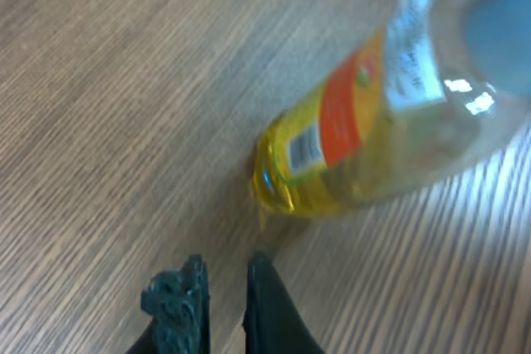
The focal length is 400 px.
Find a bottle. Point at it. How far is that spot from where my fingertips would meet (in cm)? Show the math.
Where the fingertips would meet: at (227, 275), depth ≈ 9.5 cm
Bottle: at (422, 103), depth ≈ 10.5 cm
Ahead = object depth − fingertip depth = 10.5 − 9.5 = 1.0 cm
Right of the fingertips ≈ 5.1 cm
Down from the fingertips ≈ -4.2 cm
Straight-line distance = √(ahead² + right² + down²) = √(1.0² + 5.1² + (-4.2)²) = 6.7 cm
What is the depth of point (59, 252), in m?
0.187
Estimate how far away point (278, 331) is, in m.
0.062
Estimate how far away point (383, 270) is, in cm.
22.4
